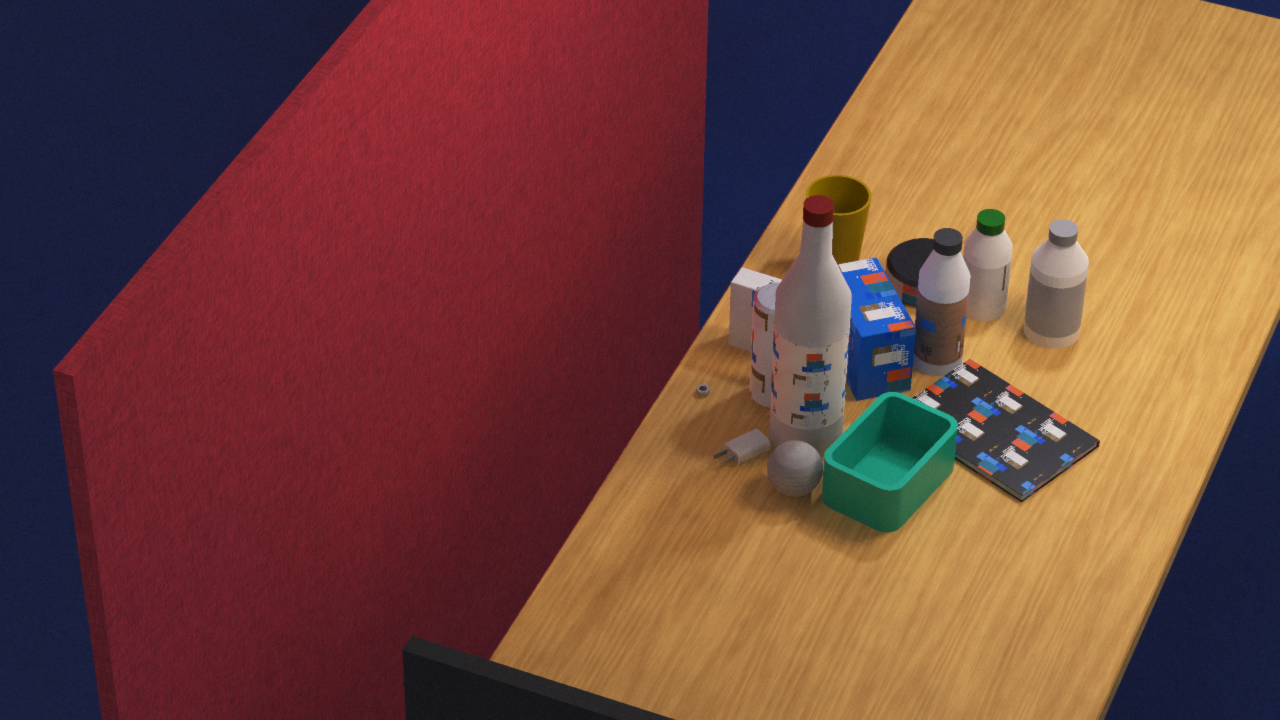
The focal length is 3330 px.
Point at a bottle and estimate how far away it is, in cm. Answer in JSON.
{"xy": [811, 338], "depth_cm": 331.0}
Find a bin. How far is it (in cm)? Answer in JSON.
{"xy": [889, 461], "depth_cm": 340.9}
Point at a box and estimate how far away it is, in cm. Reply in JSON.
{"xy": [877, 333], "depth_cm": 343.0}
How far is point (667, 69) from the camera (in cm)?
428.3
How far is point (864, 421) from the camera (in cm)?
337.7
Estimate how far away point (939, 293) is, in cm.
344.2
